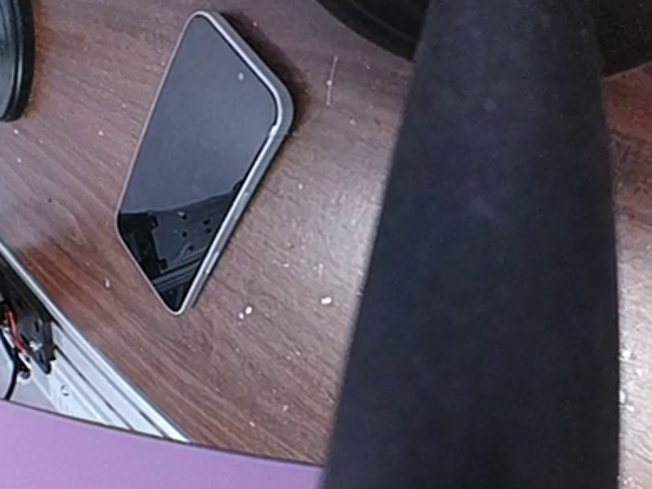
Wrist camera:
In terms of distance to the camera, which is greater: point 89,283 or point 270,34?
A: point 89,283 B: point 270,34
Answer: A
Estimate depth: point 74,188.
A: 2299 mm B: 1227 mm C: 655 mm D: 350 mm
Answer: D
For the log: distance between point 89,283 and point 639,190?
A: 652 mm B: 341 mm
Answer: B
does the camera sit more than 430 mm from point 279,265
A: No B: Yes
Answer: A
